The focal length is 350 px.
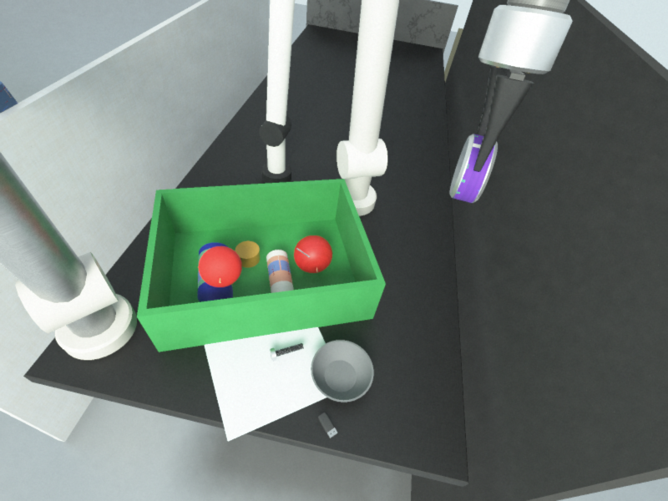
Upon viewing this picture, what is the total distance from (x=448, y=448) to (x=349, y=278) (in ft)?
1.181

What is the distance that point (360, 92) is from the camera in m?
0.710

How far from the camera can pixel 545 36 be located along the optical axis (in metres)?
0.342

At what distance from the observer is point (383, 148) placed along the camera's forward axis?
0.804 metres

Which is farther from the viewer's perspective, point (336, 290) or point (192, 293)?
point (192, 293)

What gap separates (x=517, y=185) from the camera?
747 mm

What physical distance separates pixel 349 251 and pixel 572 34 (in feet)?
1.939

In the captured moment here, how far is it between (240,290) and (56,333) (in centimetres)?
30.8

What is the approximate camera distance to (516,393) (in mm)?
581

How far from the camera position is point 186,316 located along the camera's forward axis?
55.1 centimetres

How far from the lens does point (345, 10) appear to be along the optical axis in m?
1.785

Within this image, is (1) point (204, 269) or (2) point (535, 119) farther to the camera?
(2) point (535, 119)

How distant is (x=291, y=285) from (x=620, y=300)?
0.507 m

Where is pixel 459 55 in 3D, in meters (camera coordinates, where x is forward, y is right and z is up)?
(1.706, 0.616, 0.955)

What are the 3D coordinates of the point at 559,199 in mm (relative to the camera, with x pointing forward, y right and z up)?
(578, 373, 85)

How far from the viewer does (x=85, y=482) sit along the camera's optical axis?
961mm

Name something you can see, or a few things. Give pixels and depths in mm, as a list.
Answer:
- bowl (341,371): 620 mm
- bottle (279,271): 697 mm
- cylinder (248,253): 739 mm
- plug (327,424): 557 mm

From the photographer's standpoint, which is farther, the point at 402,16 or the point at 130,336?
the point at 402,16
